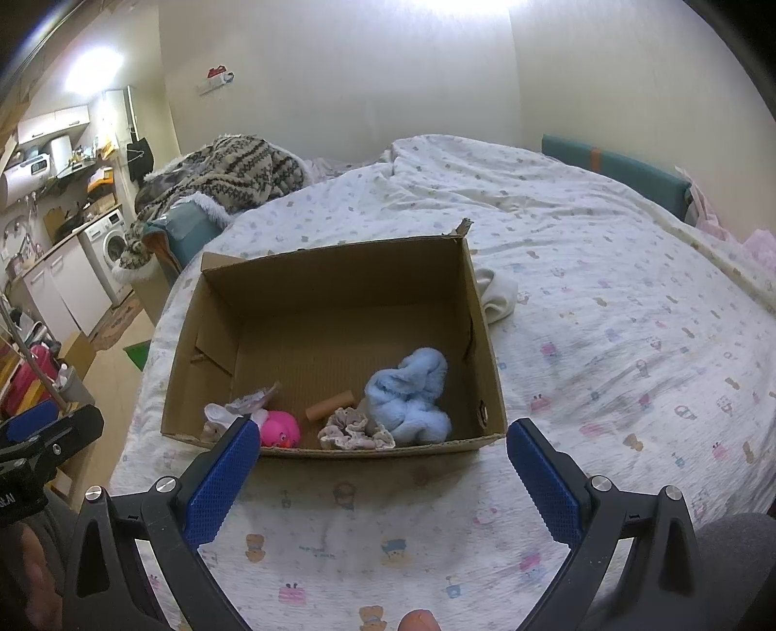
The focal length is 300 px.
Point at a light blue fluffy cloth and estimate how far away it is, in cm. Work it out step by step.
Pixel: (402, 395)
Edges: (366, 399), (440, 395)
Span in pixels = √((440 - 366)² + (399 - 395)²) = 74 px
Real span ≈ 6.6 cm
Distance from the camera = focal length × real span / span in pixels = 300 × 6.6 / 74 = 26.8 cm
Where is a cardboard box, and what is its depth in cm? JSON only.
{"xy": [311, 321], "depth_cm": 35.9}
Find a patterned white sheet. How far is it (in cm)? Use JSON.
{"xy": [634, 353], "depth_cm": 28.3}
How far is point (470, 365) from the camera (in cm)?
28.0
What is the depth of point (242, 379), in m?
0.329
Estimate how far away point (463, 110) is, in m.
1.322
